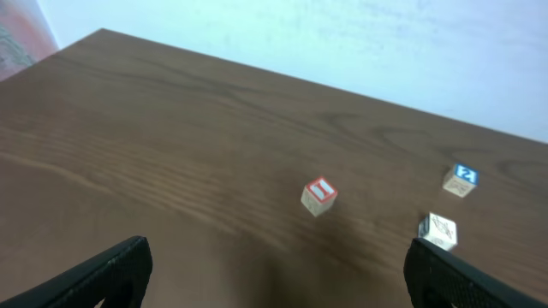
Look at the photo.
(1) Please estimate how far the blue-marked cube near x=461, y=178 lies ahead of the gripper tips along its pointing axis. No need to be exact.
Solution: About 25 centimetres.
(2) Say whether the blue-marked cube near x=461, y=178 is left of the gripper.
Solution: Nope.
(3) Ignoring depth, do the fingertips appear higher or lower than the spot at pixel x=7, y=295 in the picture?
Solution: Higher.
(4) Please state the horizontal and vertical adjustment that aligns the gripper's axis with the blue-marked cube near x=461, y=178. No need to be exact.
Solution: Right by 25 centimetres, down by 12 centimetres.
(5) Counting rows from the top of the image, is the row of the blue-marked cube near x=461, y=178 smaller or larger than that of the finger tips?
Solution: Smaller.
